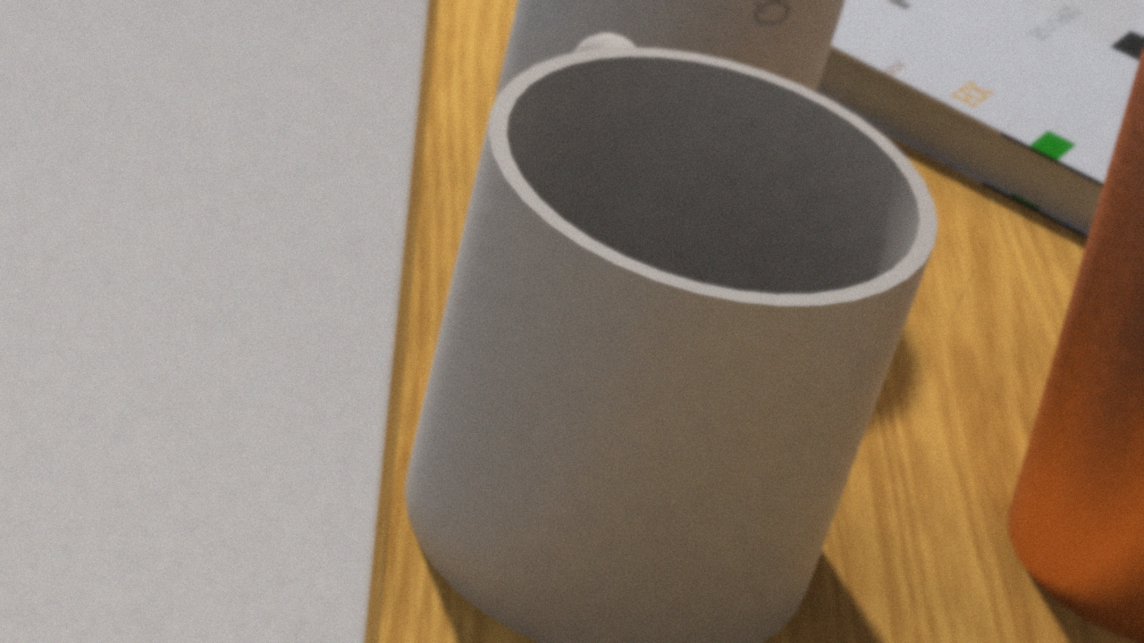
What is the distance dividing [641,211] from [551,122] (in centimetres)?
3.1

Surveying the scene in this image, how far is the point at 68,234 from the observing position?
1.938m

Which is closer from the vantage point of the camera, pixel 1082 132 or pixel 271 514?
pixel 1082 132

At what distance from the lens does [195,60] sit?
2.198 metres

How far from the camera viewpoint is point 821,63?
50.7 cm

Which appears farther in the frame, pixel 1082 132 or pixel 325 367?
pixel 325 367

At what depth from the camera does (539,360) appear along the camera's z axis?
1.229 feet

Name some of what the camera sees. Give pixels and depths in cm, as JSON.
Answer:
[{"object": "mug", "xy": [643, 382], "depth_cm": 36.8}]

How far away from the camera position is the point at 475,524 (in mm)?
398

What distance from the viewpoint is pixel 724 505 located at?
382mm

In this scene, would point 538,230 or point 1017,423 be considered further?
point 1017,423

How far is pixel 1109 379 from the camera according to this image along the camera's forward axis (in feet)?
1.354

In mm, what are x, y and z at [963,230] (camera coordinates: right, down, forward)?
(88, -20, 540)

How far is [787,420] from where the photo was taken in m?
0.375

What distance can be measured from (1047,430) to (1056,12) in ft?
0.667

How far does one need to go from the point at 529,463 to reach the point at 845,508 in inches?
3.43

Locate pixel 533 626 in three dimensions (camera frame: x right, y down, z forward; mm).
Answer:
(-6, 51, 400)

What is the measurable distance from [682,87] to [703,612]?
0.300ft
